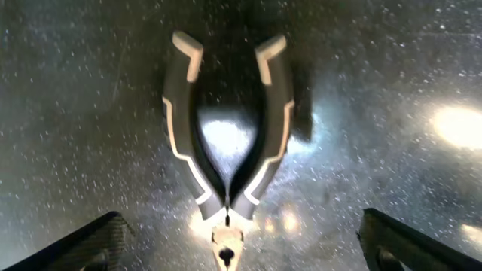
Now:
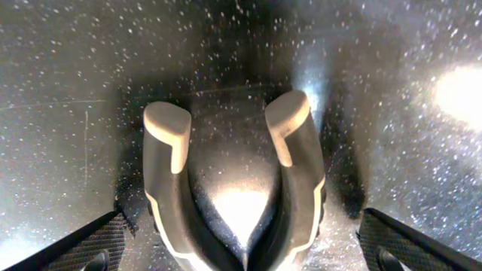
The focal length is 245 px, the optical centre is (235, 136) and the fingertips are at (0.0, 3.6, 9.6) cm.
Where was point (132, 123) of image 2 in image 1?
[159, 51]
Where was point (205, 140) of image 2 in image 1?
[210, 71]
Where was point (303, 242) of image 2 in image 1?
[274, 153]
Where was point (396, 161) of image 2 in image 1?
[348, 106]
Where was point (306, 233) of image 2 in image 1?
[277, 145]
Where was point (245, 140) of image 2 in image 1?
[239, 75]
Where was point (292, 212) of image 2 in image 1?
[268, 126]
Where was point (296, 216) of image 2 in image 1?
[271, 128]
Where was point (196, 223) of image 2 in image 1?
[195, 138]
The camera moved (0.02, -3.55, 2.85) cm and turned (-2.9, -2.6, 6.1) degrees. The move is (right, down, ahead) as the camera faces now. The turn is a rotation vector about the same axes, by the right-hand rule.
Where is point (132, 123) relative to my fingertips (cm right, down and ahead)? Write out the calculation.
In image 1: (159, 51)
Lens distortion: small
With the camera's turn undone = (159, 51) rotated by (2.9, 2.6, -6.1) degrees = (161, 46)
Parallax in y = 46 - 123 = -77 px
Pixels from centre = 46 - 136 = -90 px
Depth = (focal length * move down - pixels from centre * move ahead) / parallax = (245 * (-3.55) - (-90) * 2.85) / (-77) = (-869.75 - (-256.5)) / (-77) = -613.25 / (-77) = 8.0 cm
Right of the camera = (x - centre x) * depth / focal length = (132 - 235) * 8.0 / 245 = -3.4 cm
Down from the camera = (y - centre y) * depth / focal length = (123 - 136) * 8.0 / 245 = -0.4 cm
From the fingertips = (right, down, depth) - fingertips = (-3.4, -0.4, 8.0) - (0.0, 3.6, 9.6) = (-3.4, -4.0, -1.6) cm
Between the fingers? no
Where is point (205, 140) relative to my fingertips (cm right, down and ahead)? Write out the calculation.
In image 1: (210, 71)
Lens distortion: small
With the camera's turn undone = (210, 71) rotated by (2.9, 2.6, -6.1) degrees = (213, 60)
Parallax in y = 60 - 140 = -80 px
Pixels from centre = 60 - 136 = -76 px
Depth = (focal length * move down - pixels from centre * move ahead) / parallax = (245 * (-3.55) - (-76) * 2.85) / (-80) = (-869.75 - (-216.6)) / (-80) = -653.15 / (-80) = 8.2 cm
Right of the camera = (x - centre x) * depth / focal length = (205 - 235) * 8.2 / 245 = -1.0 cm
Down from the camera = (y - centre y) * depth / focal length = (140 - 136) * 8.2 / 245 = 0.1 cm
From the fingertips = (right, down, depth) - fingertips = (-1.0, 0.1, 8.2) - (0.0, 3.6, 9.6) = (-1.0, -3.5, -1.4) cm
Between the fingers? no
